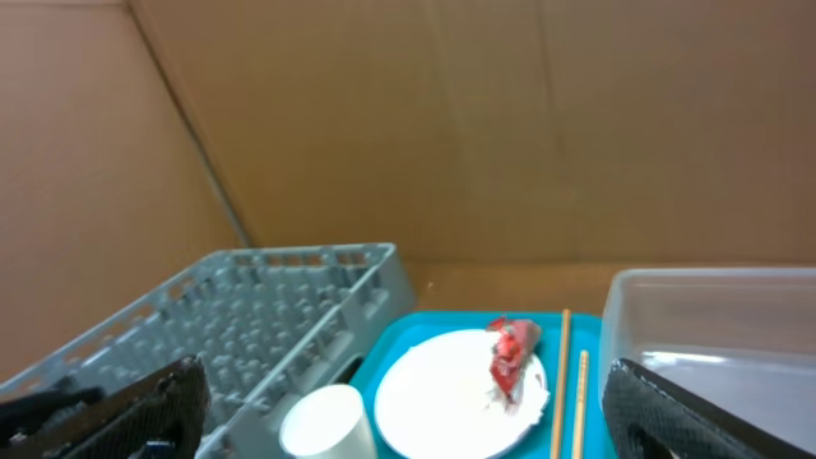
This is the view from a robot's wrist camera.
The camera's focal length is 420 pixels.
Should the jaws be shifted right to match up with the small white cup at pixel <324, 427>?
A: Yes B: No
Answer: B: No
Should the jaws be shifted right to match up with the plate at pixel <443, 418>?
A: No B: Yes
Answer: B: Yes
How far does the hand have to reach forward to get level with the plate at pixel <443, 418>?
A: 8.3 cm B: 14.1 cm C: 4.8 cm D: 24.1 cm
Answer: D: 24.1 cm
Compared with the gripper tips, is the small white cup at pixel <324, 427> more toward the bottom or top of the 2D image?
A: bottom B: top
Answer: A: bottom
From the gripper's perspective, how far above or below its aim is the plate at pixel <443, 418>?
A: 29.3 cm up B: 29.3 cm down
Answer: B: 29.3 cm down
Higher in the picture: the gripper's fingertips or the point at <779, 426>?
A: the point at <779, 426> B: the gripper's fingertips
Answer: B: the gripper's fingertips
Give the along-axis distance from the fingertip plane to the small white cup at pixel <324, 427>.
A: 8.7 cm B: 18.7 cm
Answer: B: 18.7 cm
